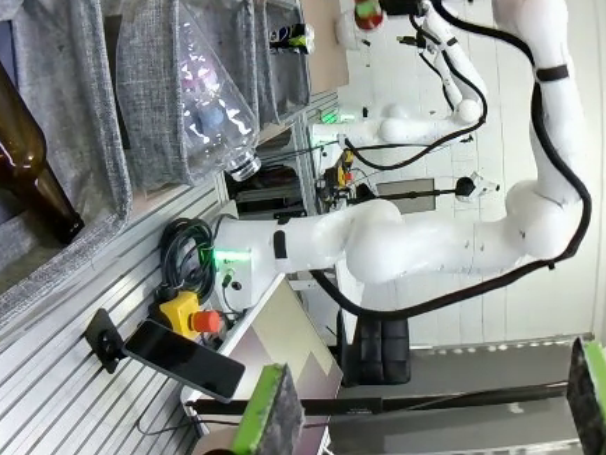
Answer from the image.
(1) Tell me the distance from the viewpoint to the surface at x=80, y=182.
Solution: 415 millimetres
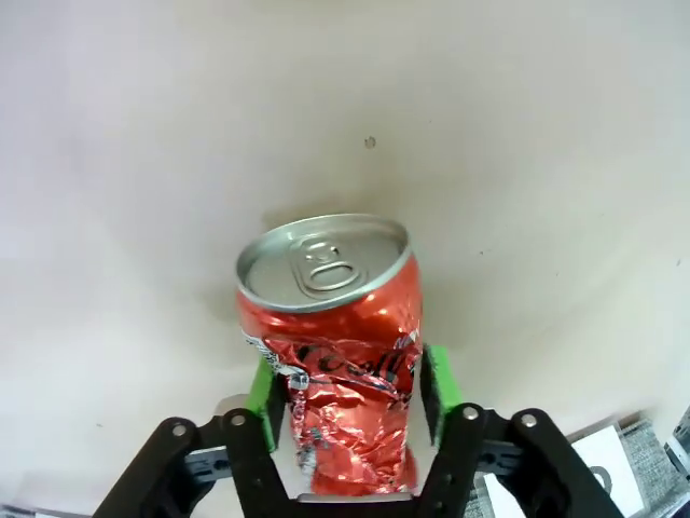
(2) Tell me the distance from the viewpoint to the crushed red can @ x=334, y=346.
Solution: 107 millimetres
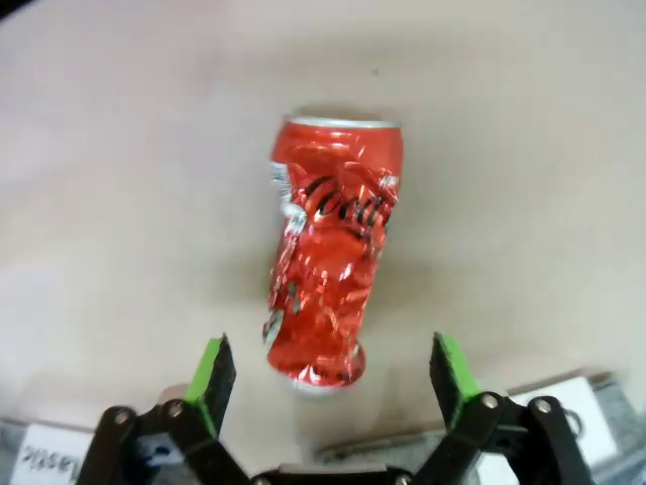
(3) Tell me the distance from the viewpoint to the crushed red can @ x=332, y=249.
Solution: 153 millimetres
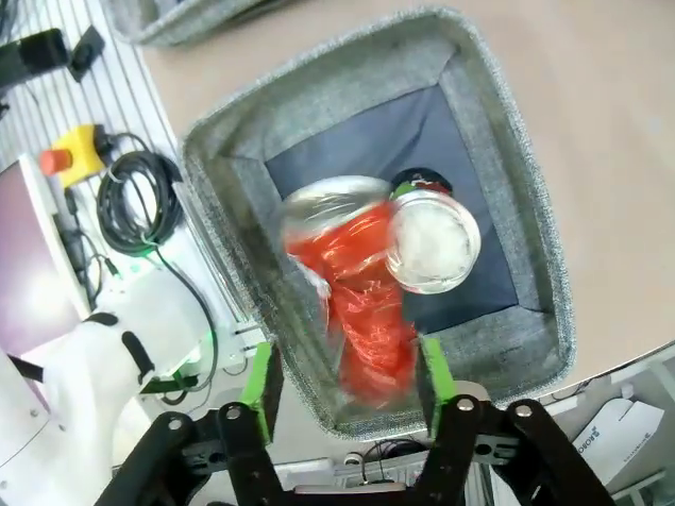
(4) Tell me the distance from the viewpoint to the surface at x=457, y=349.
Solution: 340 millimetres
